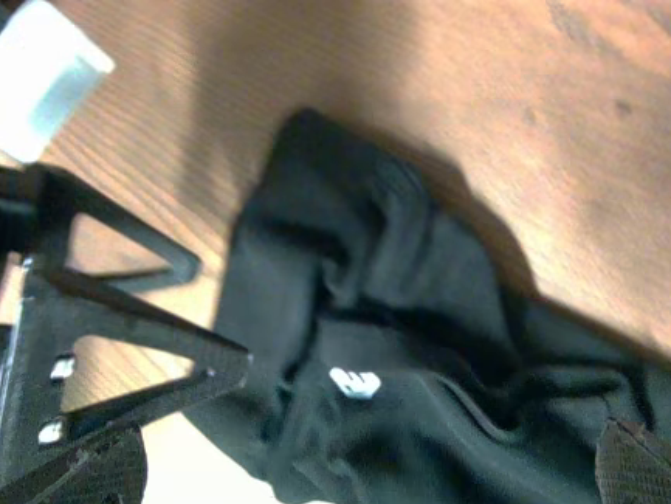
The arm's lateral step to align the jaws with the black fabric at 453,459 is four centimetres to the right.
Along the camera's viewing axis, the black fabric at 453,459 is twenty-three centimetres out.
